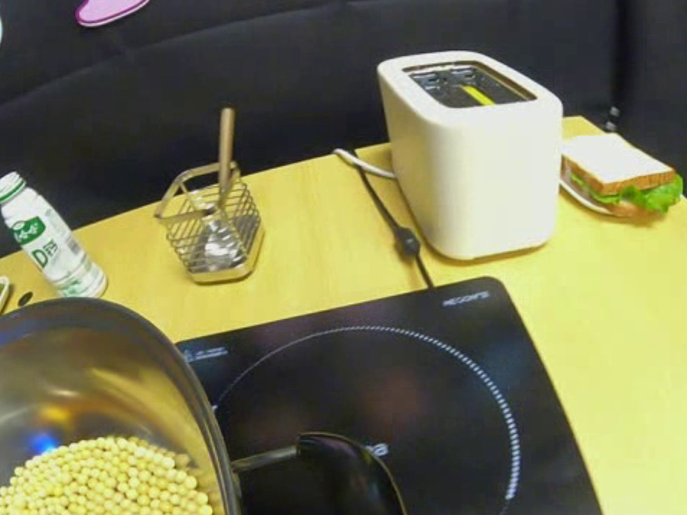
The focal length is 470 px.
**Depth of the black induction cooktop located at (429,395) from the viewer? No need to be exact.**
about 27 cm

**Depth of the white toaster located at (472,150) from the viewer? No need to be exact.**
about 35 cm

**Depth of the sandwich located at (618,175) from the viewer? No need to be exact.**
about 42 cm

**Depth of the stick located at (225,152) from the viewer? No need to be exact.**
about 48 cm

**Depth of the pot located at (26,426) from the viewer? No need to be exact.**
about 19 cm

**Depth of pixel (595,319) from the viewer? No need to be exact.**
about 35 cm

